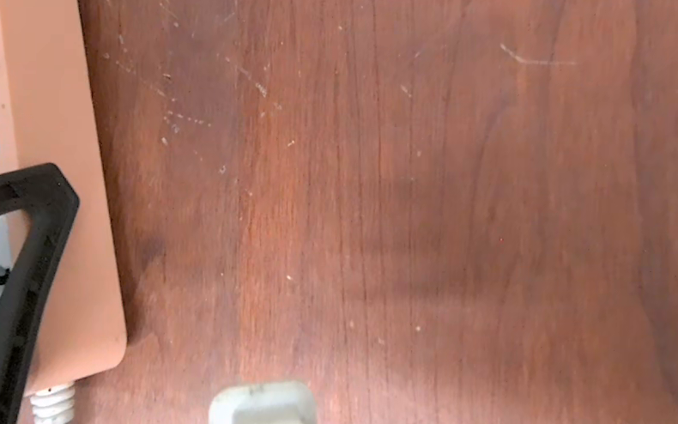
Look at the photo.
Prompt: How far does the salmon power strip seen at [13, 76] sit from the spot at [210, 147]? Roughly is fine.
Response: Approx. 6 centimeters

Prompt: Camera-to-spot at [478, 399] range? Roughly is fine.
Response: Approx. 17 centimeters

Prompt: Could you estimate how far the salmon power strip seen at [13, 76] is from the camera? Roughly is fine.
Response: Approx. 17 centimeters

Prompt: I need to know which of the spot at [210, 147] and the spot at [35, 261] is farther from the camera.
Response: The spot at [210, 147]

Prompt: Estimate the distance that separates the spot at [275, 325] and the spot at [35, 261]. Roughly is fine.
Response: Approx. 7 centimeters

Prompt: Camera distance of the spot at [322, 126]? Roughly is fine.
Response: Approx. 18 centimeters

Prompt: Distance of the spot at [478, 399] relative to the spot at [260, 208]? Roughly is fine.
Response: Approx. 8 centimeters

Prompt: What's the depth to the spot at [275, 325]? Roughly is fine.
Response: Approx. 18 centimeters

